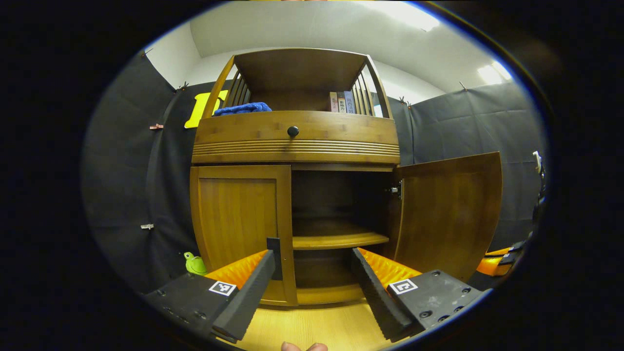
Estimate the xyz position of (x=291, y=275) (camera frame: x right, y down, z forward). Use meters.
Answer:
(-0.053, 0.305, 0.350)

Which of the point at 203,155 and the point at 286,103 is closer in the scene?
the point at 203,155

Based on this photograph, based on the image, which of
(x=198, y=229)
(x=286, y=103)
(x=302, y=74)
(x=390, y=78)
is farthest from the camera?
(x=390, y=78)

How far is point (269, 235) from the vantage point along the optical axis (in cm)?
35.4

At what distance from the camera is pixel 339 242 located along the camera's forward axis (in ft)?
1.20

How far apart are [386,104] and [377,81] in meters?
0.13

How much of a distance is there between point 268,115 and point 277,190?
0.717 feet

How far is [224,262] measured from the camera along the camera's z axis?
0.34 metres

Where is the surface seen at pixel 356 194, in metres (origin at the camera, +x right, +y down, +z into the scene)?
(0.220, 0.092, 0.735)

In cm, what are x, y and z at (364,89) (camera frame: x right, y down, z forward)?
(25.1, -47.3, 59.2)

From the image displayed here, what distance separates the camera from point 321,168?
36.6 centimetres

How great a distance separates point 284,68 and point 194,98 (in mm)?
720

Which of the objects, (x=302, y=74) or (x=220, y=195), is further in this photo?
(x=302, y=74)

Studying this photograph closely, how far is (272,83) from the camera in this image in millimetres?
689

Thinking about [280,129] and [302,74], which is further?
[302,74]

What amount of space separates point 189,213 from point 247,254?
671mm

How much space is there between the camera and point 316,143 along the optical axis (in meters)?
0.36

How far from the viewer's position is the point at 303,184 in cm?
70.8

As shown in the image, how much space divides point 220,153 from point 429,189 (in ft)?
1.61

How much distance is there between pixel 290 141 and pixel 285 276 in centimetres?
40.9

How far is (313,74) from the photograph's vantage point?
2.037 feet

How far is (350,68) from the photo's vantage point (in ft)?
1.79

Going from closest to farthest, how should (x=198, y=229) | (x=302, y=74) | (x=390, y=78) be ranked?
(x=198, y=229) → (x=302, y=74) → (x=390, y=78)
